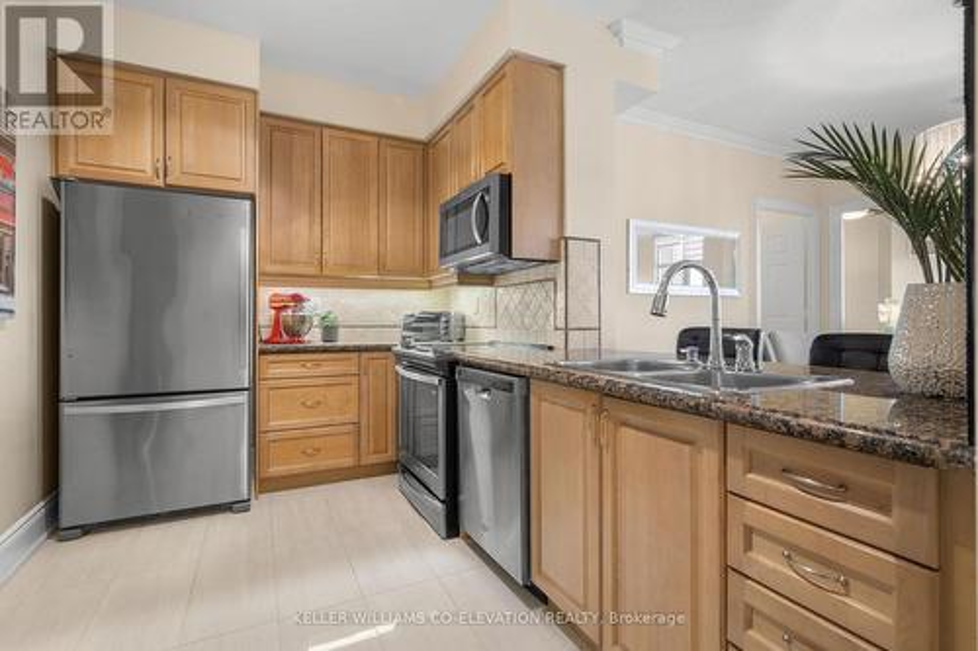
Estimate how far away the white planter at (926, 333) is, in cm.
100.3
